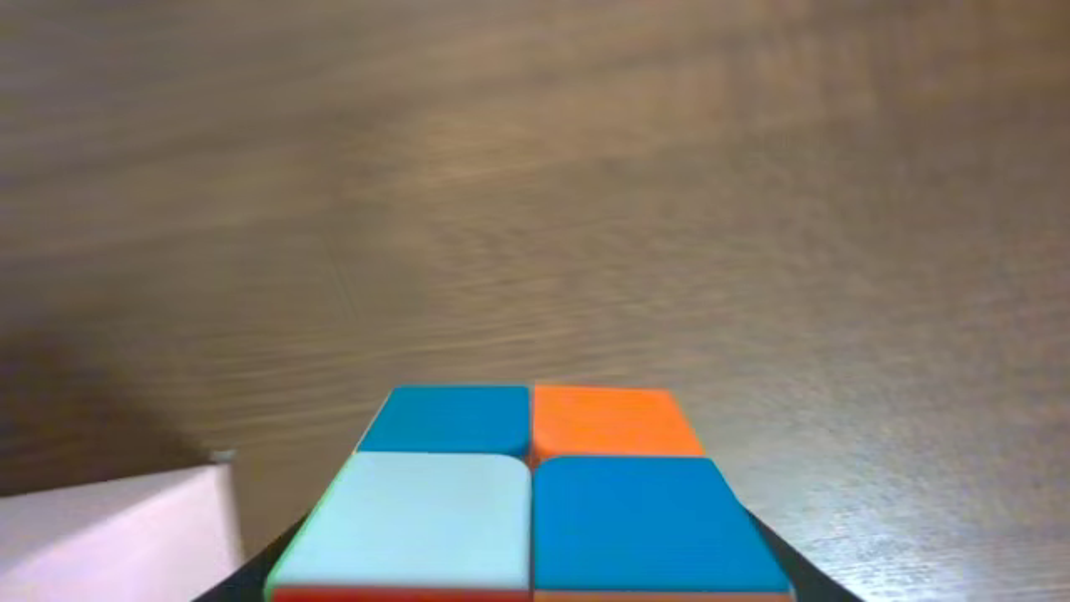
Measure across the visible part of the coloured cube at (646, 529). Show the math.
Physical size: about 2.7 cm
Opposite edges: (534, 529), (754, 529)
Size in the image = 754 - 534 = 220 px
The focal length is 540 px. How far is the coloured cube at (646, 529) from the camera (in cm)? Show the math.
Depth = focal length * physical size / size in the image = 540 * 2.7 / 220 = 6.6 cm
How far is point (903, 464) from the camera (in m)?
0.23
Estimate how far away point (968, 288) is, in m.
0.23
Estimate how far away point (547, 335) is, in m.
0.24
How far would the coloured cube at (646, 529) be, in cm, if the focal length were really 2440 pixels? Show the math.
Depth = focal length * physical size / size in the image = 2440 * 2.7 / 220 = 29.9 cm
